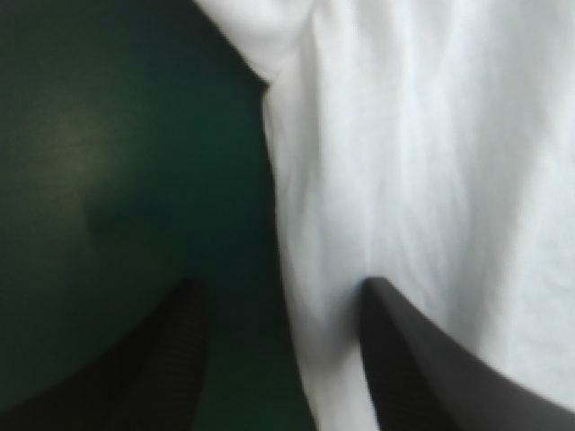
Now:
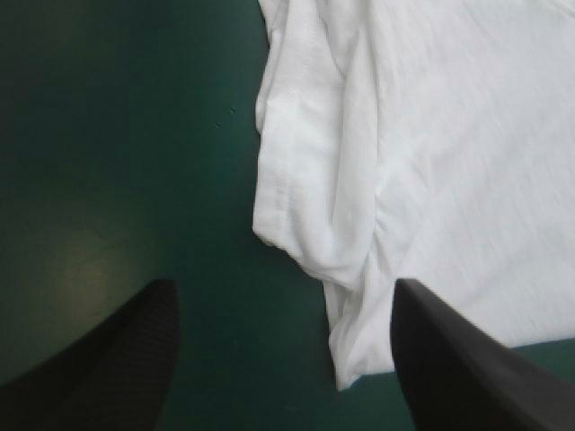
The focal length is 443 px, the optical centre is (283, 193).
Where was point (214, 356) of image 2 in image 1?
out of view
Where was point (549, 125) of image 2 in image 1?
out of view
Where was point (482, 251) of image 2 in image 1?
out of view
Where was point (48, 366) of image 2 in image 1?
on the gripper
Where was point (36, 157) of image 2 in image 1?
out of view
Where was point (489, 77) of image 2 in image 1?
out of view
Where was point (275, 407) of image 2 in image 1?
out of view
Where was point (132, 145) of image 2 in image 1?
out of view
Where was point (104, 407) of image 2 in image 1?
on the gripper
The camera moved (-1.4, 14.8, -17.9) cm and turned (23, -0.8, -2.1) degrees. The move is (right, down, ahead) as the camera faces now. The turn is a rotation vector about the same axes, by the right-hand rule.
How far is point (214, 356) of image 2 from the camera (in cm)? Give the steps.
Match in image 1: out of view, so can't triangulate
Depth by eye ≈ 27.0 cm
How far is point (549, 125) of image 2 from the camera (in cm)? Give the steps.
Match in image 1: out of view, so can't triangulate
Depth by eye ≈ 27.9 cm
